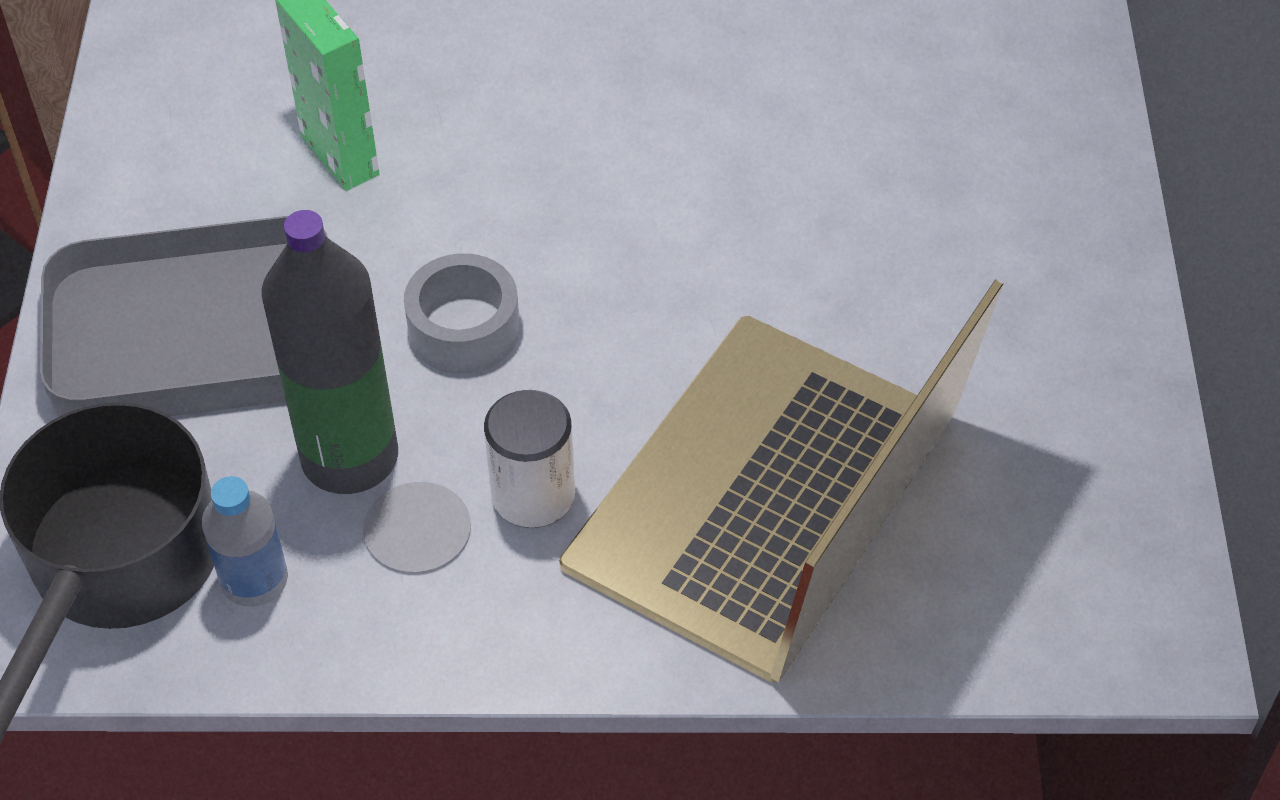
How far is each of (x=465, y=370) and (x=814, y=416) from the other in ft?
1.056

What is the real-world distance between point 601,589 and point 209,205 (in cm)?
58.8

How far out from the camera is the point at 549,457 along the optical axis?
1793 mm

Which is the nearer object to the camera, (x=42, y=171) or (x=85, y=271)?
(x=85, y=271)

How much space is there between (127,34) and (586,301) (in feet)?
1.975

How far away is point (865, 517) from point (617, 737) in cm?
113.8

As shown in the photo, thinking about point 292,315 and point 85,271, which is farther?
point 85,271

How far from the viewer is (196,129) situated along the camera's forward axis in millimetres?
2159

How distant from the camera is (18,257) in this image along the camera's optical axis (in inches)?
128.59

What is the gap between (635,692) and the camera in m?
1.778

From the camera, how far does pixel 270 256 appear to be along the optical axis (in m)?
2.055

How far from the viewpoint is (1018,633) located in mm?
1809

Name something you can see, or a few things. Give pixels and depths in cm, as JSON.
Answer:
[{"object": "box", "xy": [329, 89], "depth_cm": 199.5}, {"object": "pot", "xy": [103, 517], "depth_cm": 187.9}]

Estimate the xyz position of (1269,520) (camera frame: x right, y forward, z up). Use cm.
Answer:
(50.6, 173.1, -9.7)

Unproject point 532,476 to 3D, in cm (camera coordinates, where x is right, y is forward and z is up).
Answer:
(-9.0, 180.6, -6.4)

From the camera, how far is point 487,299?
2.021 meters

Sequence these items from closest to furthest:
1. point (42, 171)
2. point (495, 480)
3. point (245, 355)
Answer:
point (495, 480) → point (245, 355) → point (42, 171)

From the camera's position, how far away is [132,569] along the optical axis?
1.750m
